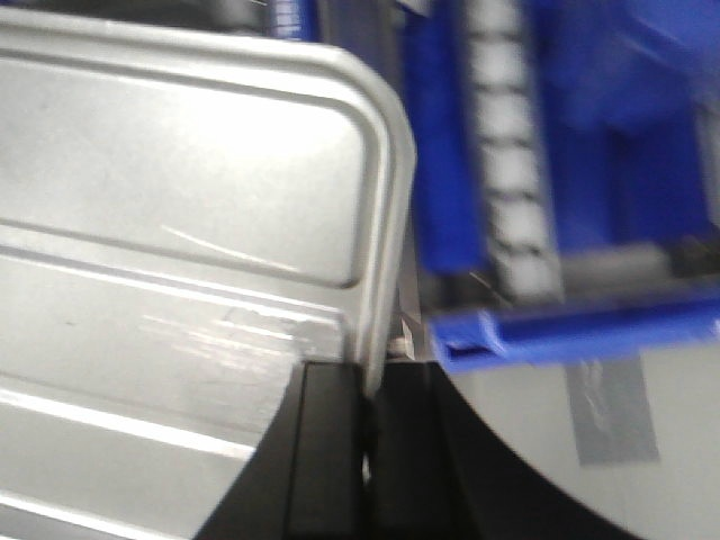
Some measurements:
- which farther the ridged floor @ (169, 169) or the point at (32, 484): The point at (32, 484).
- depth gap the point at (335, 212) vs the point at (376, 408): 2.9 cm.
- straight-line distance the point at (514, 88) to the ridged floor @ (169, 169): 27.9 cm.
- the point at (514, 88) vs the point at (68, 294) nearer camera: The point at (68, 294).
